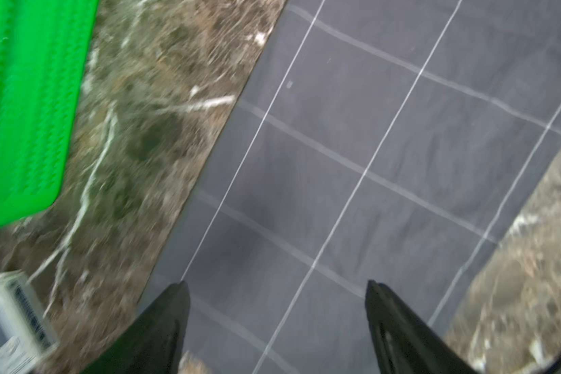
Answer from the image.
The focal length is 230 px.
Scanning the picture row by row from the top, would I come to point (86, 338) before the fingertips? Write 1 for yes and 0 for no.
0.
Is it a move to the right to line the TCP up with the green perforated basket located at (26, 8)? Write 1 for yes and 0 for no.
0
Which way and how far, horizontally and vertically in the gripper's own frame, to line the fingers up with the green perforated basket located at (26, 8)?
Move the gripper 18.8 cm left and 11.0 cm up.
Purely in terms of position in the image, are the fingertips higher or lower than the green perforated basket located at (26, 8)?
The fingertips are lower in the image.
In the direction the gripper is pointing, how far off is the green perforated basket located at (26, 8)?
About 13.7 cm along the axis.
